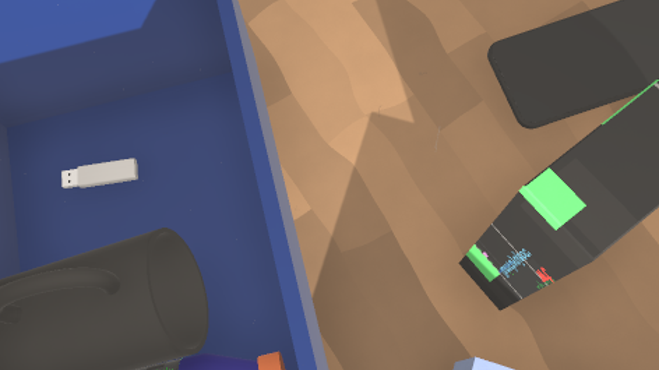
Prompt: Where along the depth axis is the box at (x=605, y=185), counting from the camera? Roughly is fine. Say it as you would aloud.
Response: Two hundred eighty-one millimetres.

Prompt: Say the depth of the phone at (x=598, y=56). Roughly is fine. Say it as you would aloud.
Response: Four hundred eighty-three millimetres.

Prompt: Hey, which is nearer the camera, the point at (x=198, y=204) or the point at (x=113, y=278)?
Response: The point at (x=113, y=278).

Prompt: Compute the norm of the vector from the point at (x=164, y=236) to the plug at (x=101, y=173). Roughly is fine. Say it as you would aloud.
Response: One hundred three millimetres.

